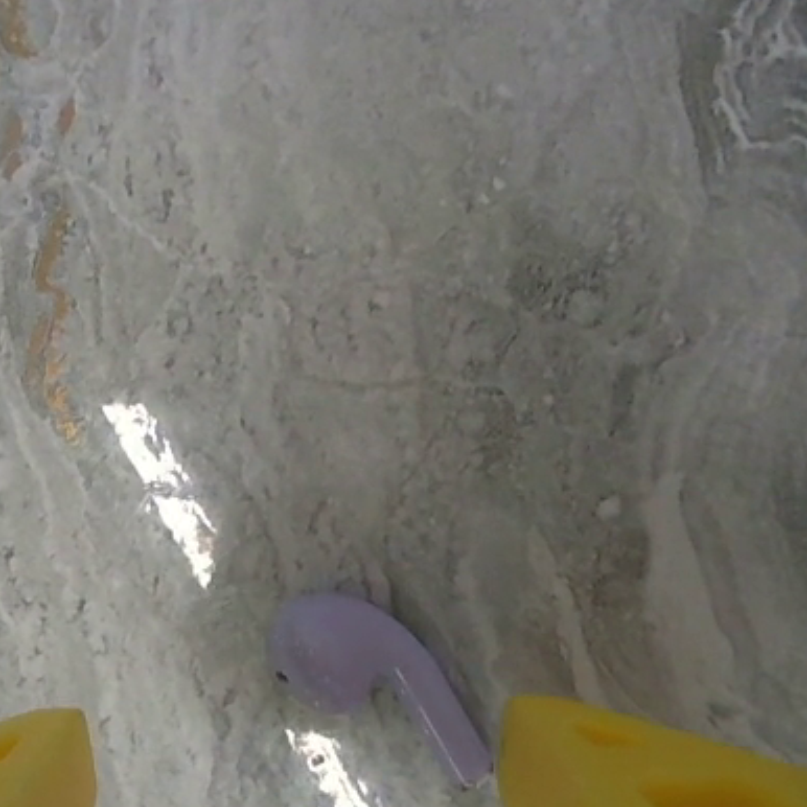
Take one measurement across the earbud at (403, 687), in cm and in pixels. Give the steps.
Real size ~ 2.8 cm
Edges: (277, 621), (471, 723)
Size in the image = sqrt((471 - 277)**2 + (723 - 621)**2) = 219 px
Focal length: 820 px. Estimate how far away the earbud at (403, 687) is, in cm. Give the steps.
Distance = focal length * real size / size in the image = 820 * 2.8 / 219 = 10.5 cm
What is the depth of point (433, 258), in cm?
10.1
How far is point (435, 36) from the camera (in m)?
0.098
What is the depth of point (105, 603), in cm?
11.9
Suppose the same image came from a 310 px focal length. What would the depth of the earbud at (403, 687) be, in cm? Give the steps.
Distance = focal length * real size / size in the image = 310 * 2.8 / 219 = 4.0 cm
